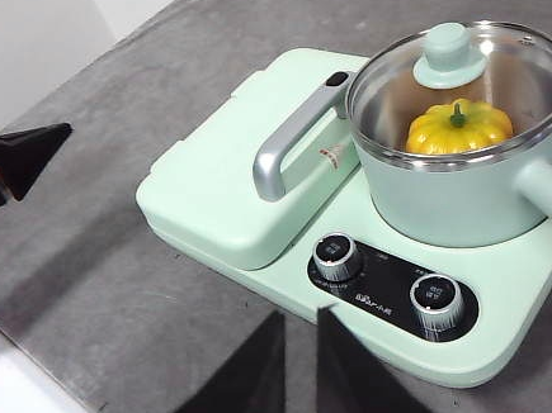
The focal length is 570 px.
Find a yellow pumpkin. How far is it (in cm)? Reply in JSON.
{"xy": [463, 124], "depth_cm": 43.1}
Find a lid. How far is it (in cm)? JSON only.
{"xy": [509, 66], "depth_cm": 42.7}
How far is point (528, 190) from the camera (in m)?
0.372
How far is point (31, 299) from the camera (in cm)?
59.8
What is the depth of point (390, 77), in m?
0.450
